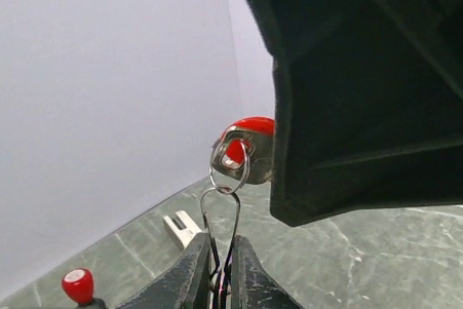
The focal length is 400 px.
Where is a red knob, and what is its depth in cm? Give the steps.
Location: (79, 280)
Opposite edges: (62, 286), (93, 286)
Size in the image = 93 - 62 = 31 px
Physical size ≈ 3.5 cm
Depth = focal length × physical size / size in the image = 400 × 3.5 / 31 = 45.2 cm
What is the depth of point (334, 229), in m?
0.621
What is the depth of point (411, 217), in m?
0.620
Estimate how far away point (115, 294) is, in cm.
55.3
